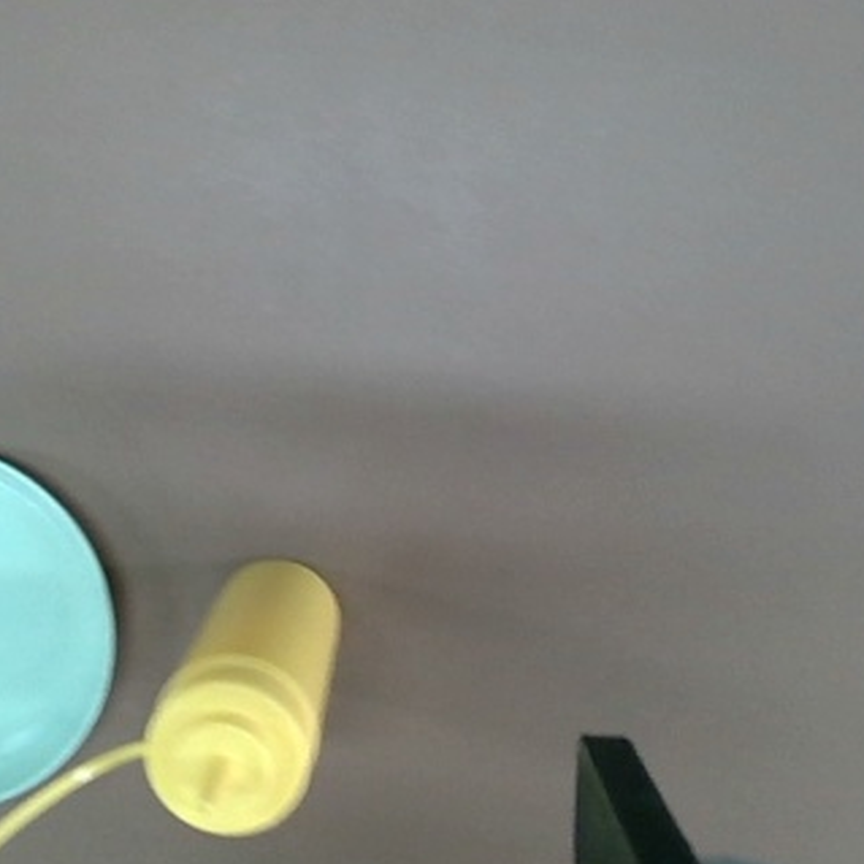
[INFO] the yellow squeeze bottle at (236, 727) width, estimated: 2 inches.
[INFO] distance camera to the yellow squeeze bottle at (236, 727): 15 inches.
